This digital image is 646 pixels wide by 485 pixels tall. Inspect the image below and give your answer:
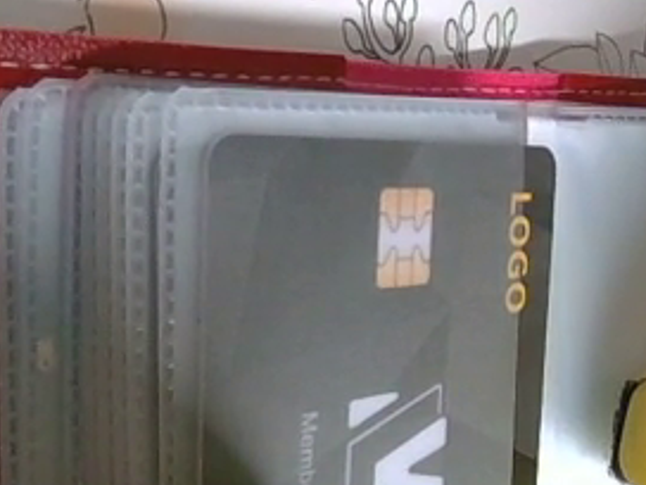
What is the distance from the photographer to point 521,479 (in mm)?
122

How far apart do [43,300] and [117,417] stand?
0.042 ft

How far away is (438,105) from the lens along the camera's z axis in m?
0.105

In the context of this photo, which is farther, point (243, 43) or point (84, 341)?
point (243, 43)

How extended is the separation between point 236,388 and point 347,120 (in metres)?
0.029

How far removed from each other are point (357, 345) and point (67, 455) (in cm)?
3.2

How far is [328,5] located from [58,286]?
52mm

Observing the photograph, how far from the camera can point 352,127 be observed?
0.095 metres

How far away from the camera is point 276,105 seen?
0.089 meters

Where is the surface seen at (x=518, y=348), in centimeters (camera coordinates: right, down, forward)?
(2.5, 1.3, 11.9)

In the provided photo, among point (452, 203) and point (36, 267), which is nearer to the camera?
point (36, 267)

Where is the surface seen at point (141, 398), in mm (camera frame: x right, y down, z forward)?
(-17, 14, 85)

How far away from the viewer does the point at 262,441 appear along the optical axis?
3.65 inches

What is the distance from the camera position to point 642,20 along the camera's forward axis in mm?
163

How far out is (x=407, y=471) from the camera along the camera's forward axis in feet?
0.351

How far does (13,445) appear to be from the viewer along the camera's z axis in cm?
8.4

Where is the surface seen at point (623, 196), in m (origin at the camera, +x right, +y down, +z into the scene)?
(0.042, -0.007, 0.133)

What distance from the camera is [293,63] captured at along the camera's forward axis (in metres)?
0.109

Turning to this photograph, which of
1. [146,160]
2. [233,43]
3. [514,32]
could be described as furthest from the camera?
[514,32]

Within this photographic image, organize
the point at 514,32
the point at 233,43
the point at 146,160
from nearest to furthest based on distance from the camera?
the point at 146,160, the point at 233,43, the point at 514,32

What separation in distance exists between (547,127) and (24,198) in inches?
2.67
